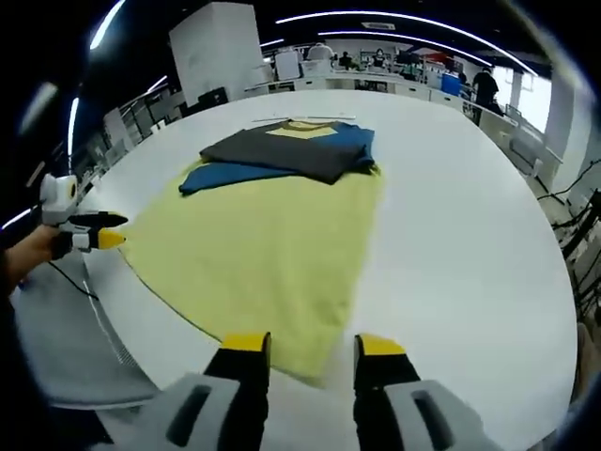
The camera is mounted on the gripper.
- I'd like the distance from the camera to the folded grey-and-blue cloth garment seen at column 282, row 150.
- The folded grey-and-blue cloth garment seen at column 282, row 150 sits 29.7 centimetres from the camera.
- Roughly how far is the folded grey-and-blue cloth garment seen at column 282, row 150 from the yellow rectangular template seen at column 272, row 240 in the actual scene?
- Going straight from the folded grey-and-blue cloth garment seen at column 282, row 150 to the yellow rectangular template seen at column 272, row 240 covers 18.6 centimetres.
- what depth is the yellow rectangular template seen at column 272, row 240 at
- From the lens, the yellow rectangular template seen at column 272, row 240 is about 18.3 centimetres away.
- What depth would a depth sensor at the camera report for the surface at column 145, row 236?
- Relative to the camera, the surface at column 145, row 236 sits at a depth of 22.0 centimetres.
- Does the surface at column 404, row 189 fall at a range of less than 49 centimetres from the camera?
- Yes.
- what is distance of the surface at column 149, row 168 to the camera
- The surface at column 149, row 168 has a depth from the camera of 43.8 centimetres.
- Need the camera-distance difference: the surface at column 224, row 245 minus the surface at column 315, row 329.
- From the viewpoint, the surface at column 224, row 245 is farther than the surface at column 315, row 329 by approximately 6.0 centimetres.
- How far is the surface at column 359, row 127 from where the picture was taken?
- From the lens, the surface at column 359, row 127 is about 34.3 centimetres away.
